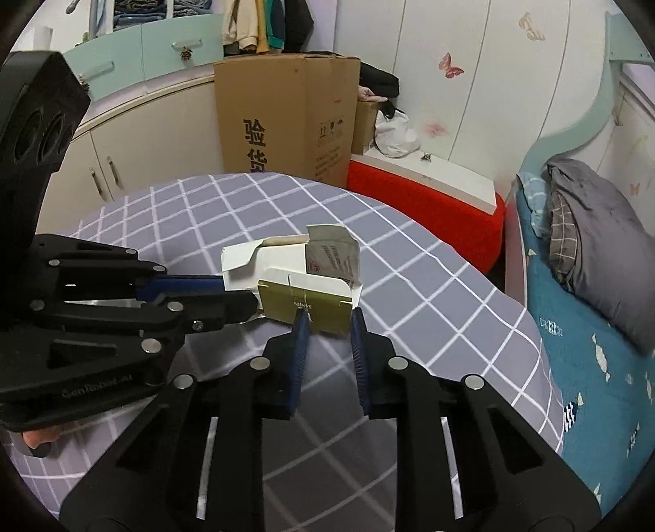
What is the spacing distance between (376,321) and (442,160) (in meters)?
1.25

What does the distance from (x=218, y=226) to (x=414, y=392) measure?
0.666 feet

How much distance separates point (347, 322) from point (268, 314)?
0.148 feet

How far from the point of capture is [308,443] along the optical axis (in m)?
0.10

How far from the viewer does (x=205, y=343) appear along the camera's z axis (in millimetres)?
136

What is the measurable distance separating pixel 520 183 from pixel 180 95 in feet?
5.01

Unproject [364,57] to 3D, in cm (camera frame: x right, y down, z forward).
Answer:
(18.5, -102.4, 102.6)

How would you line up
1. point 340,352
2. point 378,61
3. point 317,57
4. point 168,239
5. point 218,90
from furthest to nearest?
point 378,61, point 218,90, point 317,57, point 168,239, point 340,352

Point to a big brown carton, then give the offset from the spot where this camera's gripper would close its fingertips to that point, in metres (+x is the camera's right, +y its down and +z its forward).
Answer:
(287, 119), offset (-0.132, -0.455, 0.581)

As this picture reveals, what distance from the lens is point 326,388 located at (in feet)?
0.41

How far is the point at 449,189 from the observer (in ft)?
3.20

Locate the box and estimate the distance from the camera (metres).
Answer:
[307,305], 0.123 metres

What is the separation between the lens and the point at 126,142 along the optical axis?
574 mm

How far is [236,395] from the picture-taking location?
0.197ft

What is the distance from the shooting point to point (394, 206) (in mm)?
1122

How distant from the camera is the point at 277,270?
12.6 centimetres

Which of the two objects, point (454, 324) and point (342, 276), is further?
point (454, 324)

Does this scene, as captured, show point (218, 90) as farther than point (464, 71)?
No

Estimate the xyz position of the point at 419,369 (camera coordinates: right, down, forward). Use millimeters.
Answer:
(30, 38, 73)
